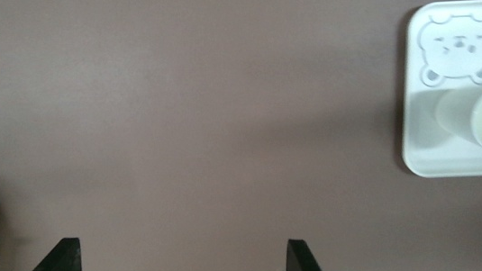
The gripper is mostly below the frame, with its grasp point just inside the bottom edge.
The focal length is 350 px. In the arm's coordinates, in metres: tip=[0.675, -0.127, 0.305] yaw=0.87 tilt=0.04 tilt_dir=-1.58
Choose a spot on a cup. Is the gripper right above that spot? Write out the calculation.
Cup: pixel (459, 115)
Where the gripper would land: (206, 145)
Offset right in the picture ≈ 0.292 m
Offset up in the picture ≈ 0.042 m
Picture right, in the arm's axes = (cos(yaw), sin(yaw)) = (cos(0.87), sin(0.87)) = (0.645, 0.764)
Picture up, in the arm's axes = (-sin(yaw), cos(yaw)) = (-0.764, 0.645)
Move = offset right × picture right + offset up × picture up = 0.292 × (0.645, 0.764) + 0.042 × (-0.764, 0.645) = (0.156, 0.250) m
New position = tip + move = (0.675, -0.127) + (0.156, 0.250) = (0.831, 0.123) m
Distance to move = √(0.156² + 0.250²) = 0.295 m
Lined up (within 0.02 m)? 0.295 ≥ 0.02, so no
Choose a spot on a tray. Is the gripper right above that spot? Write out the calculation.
Tray: pixel (446, 163)
Where the gripper would land: (206, 145)
Offset right in the picture ≈ 0.318 m
Offset up in the picture ≈ -0.026 m
Picture right, in the arm's axes = (cos(yaw), sin(yaw)) = (cos(0.87), sin(0.87)) = (0.645, 0.764)
Picture up, in the arm's axes = (-sin(yaw), cos(yaw)) = (-0.764, 0.645)
Move = offset right × picture right + offset up × picture up = 0.318 × (0.645, 0.764) + (-0.026) × (-0.764, 0.645) = (0.225, 0.226) m
New position = tip + move = (0.675, -0.127) + (0.225, 0.226) = (0.900, 0.099) m
Distance to move = √(0.225² + 0.226²) = 0.319 m
Lined up (within 0.02 m)? 0.319 ≥ 0.02, so no
